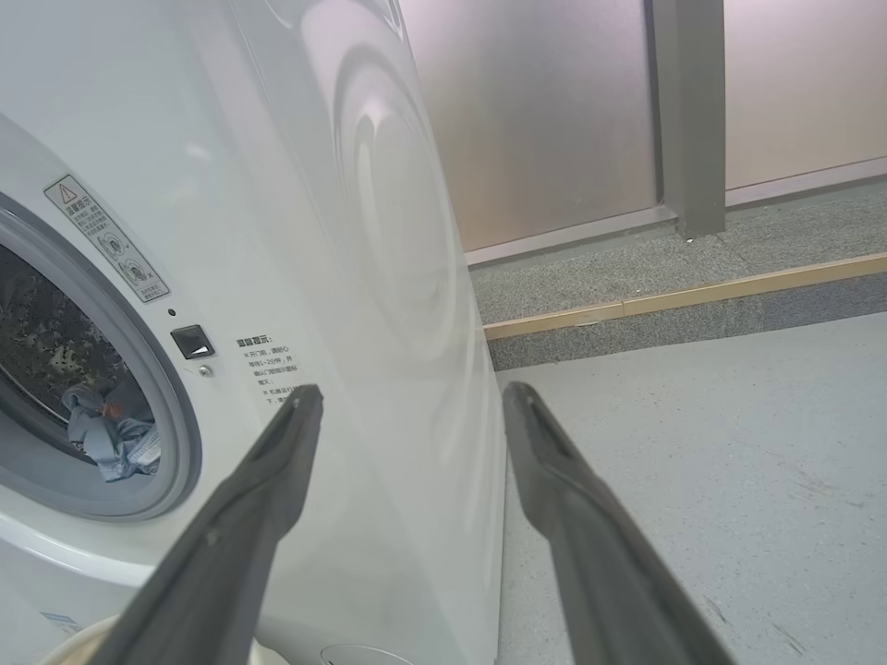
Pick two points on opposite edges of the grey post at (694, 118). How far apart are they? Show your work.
Real size ≈ 12.7 cm
Edges: (659, 120), (724, 118)
Size in pixels = √((724 − 659)² + (120 − 118)²) = 65 px
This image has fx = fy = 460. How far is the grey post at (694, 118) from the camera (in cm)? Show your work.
Distance from the camera = focal length × real size / size in pixels = 460 × 12.7 / 65 = 89.9 cm
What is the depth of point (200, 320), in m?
0.29
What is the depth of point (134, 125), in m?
0.21
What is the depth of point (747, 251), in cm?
90.1
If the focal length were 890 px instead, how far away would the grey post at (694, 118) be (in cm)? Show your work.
Distance from the camera = focal length × real size / size in pixels = 890 × 12.7 / 65 = 173.9 cm
